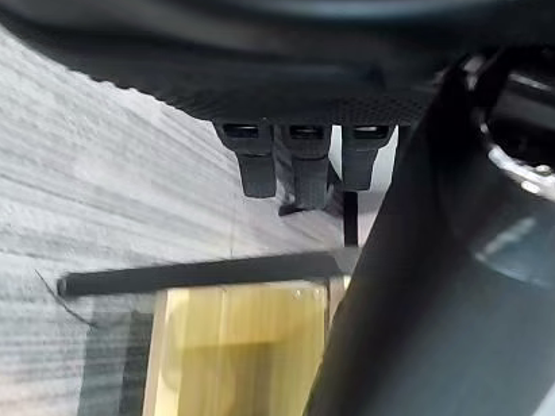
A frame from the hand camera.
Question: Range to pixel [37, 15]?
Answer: 5.8 cm

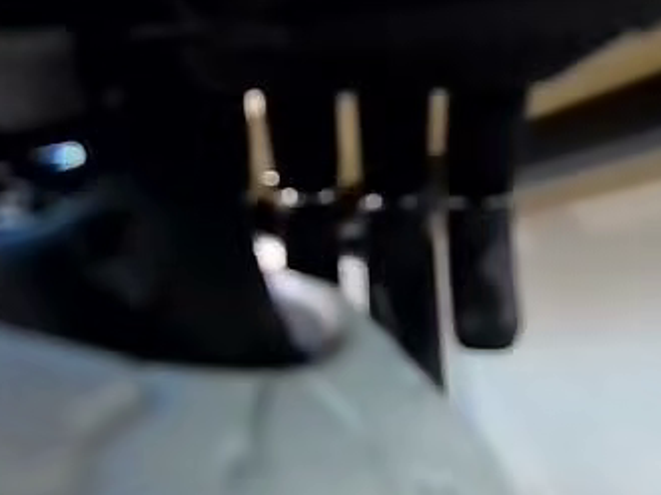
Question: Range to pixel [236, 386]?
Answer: 7.1 cm

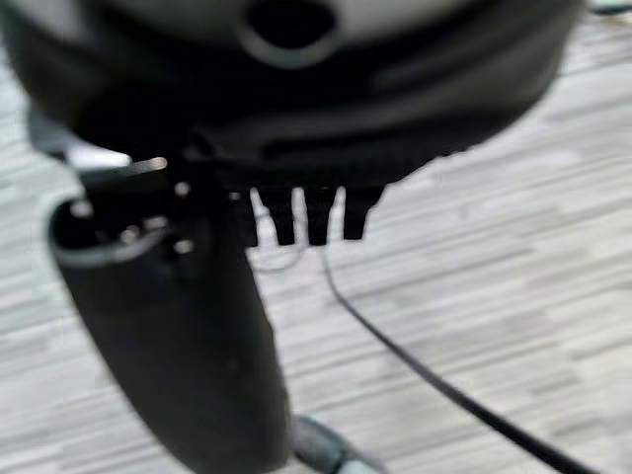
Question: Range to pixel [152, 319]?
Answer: 6.1 cm

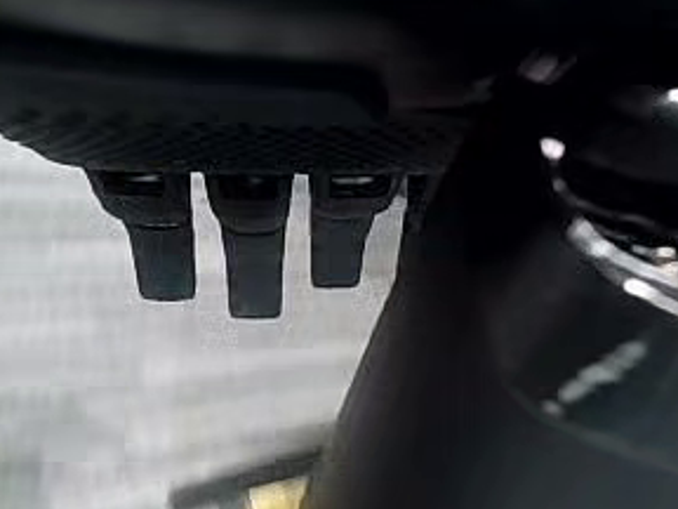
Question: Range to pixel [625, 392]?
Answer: 4.5 cm

